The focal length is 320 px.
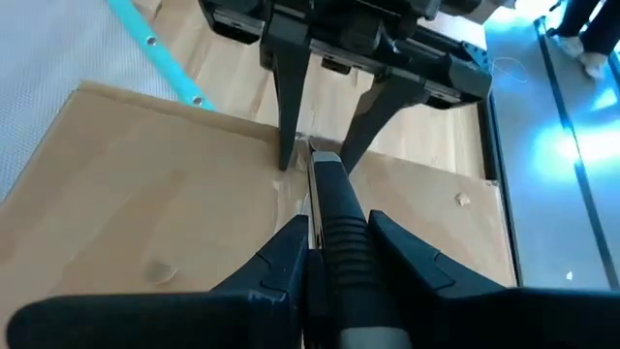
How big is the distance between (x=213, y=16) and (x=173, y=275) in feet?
0.517

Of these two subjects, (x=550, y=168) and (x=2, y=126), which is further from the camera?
(x=550, y=168)

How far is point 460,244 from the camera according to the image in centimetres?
21.8

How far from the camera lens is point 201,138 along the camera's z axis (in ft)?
0.728

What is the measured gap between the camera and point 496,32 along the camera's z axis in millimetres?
2184

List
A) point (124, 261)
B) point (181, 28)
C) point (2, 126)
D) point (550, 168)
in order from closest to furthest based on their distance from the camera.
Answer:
1. point (124, 261)
2. point (2, 126)
3. point (181, 28)
4. point (550, 168)

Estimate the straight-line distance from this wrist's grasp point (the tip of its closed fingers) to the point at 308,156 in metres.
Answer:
0.129

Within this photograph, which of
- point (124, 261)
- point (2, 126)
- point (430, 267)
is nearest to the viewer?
point (430, 267)

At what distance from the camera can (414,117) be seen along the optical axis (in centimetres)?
49.2

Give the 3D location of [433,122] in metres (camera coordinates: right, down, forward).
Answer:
(0.198, -0.083, 0.501)

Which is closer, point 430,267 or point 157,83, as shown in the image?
point 430,267

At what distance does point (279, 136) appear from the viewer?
0.711 feet

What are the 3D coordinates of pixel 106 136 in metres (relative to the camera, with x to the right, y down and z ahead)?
(-0.135, -0.025, 0.206)

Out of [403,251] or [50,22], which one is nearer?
[403,251]

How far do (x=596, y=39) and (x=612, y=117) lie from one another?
0.557m

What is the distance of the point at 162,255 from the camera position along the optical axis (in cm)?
18.5

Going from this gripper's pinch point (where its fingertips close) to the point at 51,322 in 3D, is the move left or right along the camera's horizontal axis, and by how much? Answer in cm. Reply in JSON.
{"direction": "left", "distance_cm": 4.0}

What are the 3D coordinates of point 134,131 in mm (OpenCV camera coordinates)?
(-120, -29, 212)

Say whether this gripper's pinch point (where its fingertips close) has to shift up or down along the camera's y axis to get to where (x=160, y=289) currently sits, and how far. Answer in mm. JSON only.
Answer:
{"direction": "down", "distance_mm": 47}

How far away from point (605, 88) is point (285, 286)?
3.201 meters

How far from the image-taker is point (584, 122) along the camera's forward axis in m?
2.041

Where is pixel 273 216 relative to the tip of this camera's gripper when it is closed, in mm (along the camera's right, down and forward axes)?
(-35, 10, 102)

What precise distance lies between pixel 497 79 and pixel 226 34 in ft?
7.232

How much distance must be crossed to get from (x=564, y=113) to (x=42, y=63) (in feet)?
8.456

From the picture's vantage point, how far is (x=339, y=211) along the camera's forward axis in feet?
0.329

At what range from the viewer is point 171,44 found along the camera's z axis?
41.5 cm

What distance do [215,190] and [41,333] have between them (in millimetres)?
177
